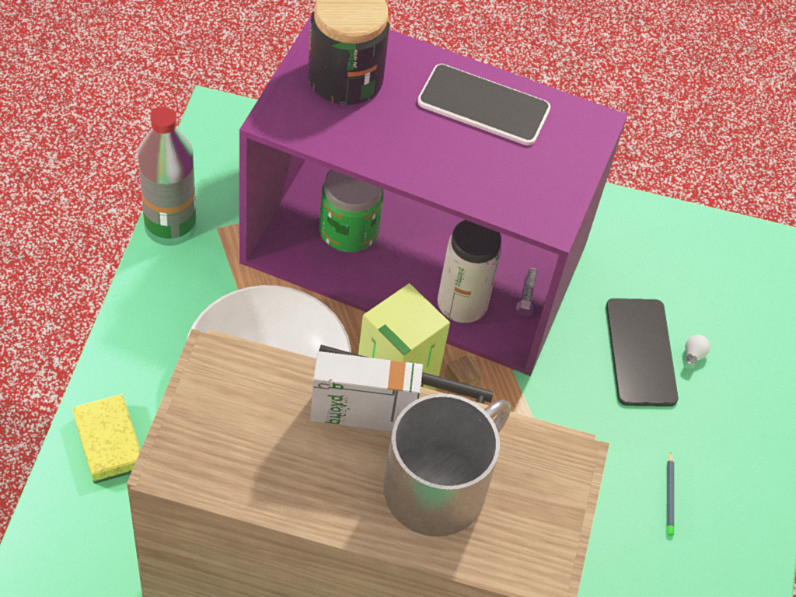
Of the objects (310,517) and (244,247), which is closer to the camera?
(310,517)

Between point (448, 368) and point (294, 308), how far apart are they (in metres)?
0.201

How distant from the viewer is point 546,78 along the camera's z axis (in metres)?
3.069

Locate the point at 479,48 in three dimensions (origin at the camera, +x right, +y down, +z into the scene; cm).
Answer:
(16.8, -51.6, 310.1)

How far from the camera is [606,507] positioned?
1752 millimetres

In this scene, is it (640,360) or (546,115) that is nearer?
(546,115)

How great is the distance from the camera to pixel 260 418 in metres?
1.307

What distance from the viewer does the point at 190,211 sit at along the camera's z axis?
1875 millimetres

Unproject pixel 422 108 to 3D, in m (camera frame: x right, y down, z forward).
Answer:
(0.028, -0.219, 1.727)

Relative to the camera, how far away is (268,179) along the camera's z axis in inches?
72.71

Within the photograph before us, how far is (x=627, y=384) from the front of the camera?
6.036 feet

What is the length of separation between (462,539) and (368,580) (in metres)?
0.090

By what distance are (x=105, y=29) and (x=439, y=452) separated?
1.971 m

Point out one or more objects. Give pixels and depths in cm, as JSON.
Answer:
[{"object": "sponge", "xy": [107, 438], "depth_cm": 171.7}, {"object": "jar", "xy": [348, 49], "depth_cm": 163.8}]

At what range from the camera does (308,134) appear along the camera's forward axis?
66.57 inches

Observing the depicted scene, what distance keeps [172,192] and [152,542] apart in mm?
595

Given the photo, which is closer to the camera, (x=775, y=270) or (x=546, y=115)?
(x=546, y=115)

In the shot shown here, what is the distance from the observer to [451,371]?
5.923 feet
